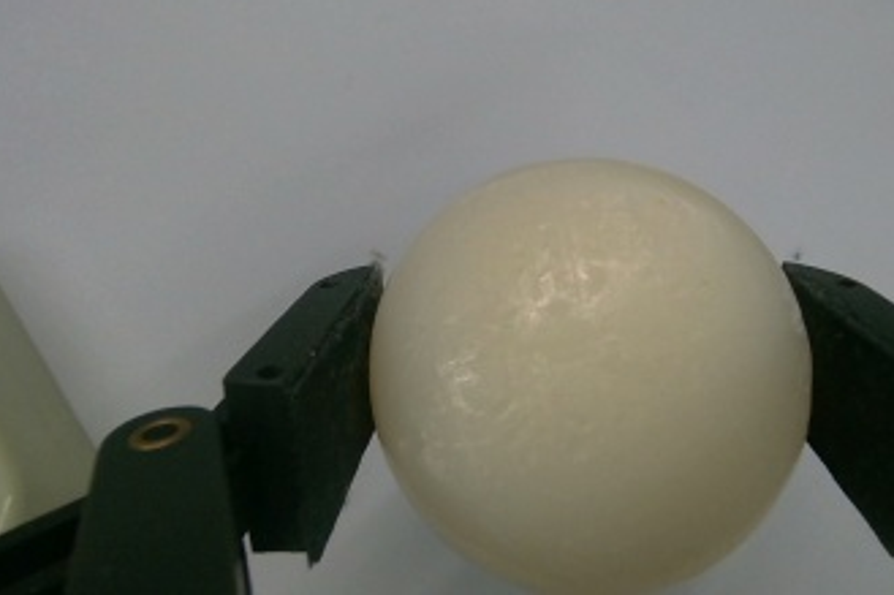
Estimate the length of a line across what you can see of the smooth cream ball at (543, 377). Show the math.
Real span ~ 5.9 cm
Endpoints: (373, 377), (808, 377)
Span in the image = 808 - 373 = 435 px
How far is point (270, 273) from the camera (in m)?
0.183
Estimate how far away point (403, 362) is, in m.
0.078
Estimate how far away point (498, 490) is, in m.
0.071
